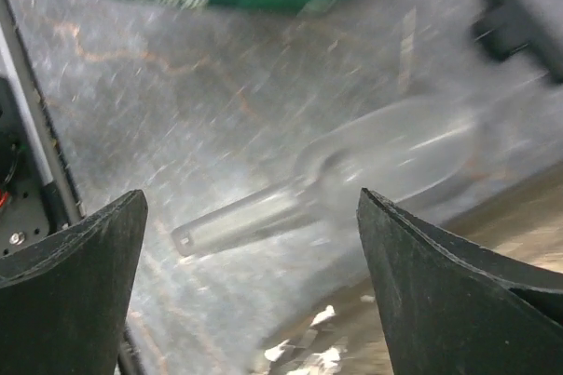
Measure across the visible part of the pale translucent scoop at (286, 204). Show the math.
Real size ≈ 24.8 cm
Opposite edges: (178, 249), (475, 128)
Apparent size = √((475 - 178)² + (249 - 128)²) = 321 px
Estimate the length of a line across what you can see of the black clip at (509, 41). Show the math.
Real size ≈ 4.1 cm
Opposite edges: (491, 57), (538, 17)
Apparent size = √((538 - 491)² + (57 - 17)²) = 62 px
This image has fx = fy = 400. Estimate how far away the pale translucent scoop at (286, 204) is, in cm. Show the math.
Depth = focal length × real size / apparent size = 400 × 24.8 / 321 = 30.9 cm
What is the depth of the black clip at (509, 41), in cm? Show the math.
Depth = focal length × real size / apparent size = 400 × 4.1 / 62 = 26.5 cm
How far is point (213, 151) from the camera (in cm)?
34.4
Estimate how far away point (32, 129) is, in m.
0.410
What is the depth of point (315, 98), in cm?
32.6
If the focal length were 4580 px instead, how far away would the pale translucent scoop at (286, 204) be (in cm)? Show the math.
Depth = focal length × real size / apparent size = 4580 × 24.8 / 321 = 353.8 cm
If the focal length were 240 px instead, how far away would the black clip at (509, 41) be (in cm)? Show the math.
Depth = focal length × real size / apparent size = 240 × 4.1 / 62 = 15.9 cm
